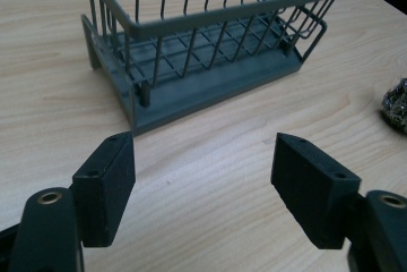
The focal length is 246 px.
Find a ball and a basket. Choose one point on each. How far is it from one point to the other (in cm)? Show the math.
Ball: at (402, 104), depth ≈ 26.1 cm
Basket: at (201, 58), depth ≈ 24.0 cm
Gap in the image plane ≈ 22.1 cm
Depth gap = 26.1 - 24.0 = 2.1 cm
Straight-line distance = sqrt(gap in the image plane^2 + depth gap^2) = sqrt(22.1^2 + 2.1^2) = 22.2 cm
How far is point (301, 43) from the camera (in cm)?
34.6
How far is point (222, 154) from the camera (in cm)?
21.9
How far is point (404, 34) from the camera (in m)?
0.423
